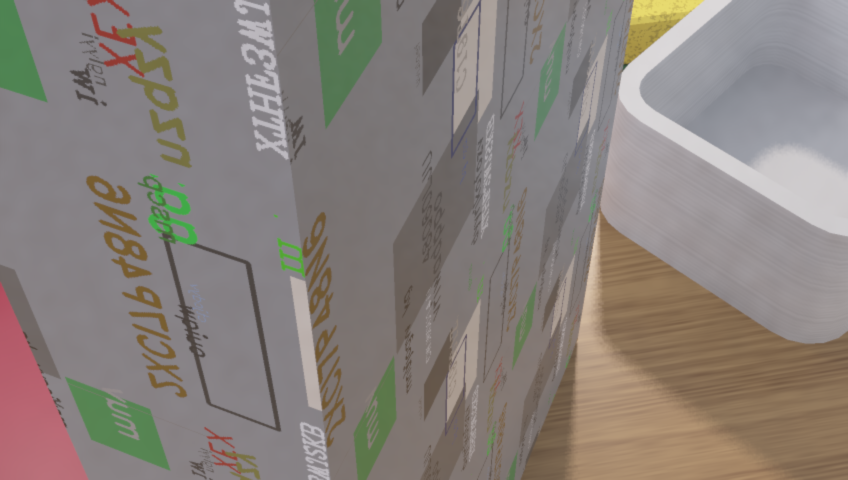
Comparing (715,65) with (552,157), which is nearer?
(552,157)

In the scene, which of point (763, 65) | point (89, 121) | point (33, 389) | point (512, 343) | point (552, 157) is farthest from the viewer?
point (763, 65)

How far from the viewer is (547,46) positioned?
247 mm

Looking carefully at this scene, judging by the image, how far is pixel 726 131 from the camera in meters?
0.529

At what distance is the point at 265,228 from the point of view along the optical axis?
147 mm

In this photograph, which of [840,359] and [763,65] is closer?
[840,359]

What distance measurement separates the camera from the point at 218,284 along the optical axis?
6.36 inches

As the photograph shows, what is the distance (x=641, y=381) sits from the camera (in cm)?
45.4

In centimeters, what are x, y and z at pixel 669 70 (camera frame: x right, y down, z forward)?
(9.5, -6.6, 48.1)

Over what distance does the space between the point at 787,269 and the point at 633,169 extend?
0.223ft

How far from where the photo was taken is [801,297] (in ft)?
1.463

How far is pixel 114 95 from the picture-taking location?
140mm

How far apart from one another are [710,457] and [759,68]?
19.9cm

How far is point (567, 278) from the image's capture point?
1.260 feet

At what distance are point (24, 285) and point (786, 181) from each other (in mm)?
389

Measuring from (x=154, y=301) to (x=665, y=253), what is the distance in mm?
340

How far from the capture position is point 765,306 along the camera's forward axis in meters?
0.462

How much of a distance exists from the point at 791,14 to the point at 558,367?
0.669 ft

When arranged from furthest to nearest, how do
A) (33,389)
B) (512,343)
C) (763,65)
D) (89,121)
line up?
(763,65)
(33,389)
(512,343)
(89,121)

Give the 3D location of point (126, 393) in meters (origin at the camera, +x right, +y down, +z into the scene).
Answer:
(-0.048, 0.025, 0.199)

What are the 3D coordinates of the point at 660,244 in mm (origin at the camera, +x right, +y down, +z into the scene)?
(92, 2, 484)

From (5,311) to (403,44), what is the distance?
0.351 meters
